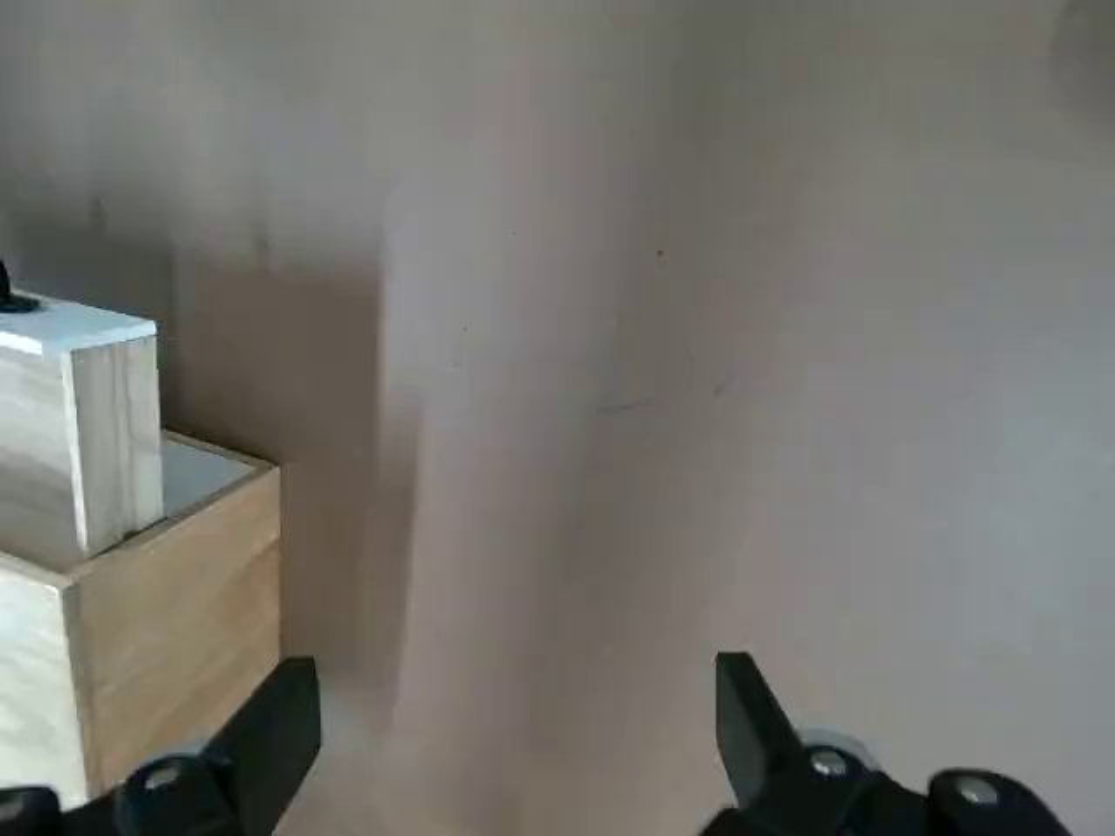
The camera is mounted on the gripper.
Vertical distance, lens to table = 18.0 inches.
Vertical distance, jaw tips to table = 13.3 inches.
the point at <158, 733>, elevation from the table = 6.0 inches.
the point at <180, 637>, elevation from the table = 4.8 inches.
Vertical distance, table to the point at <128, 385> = 5.4 inches.
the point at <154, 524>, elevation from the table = 4.9 inches.
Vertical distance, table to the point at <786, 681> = 0.0 inches.
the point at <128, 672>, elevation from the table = 6.8 inches.
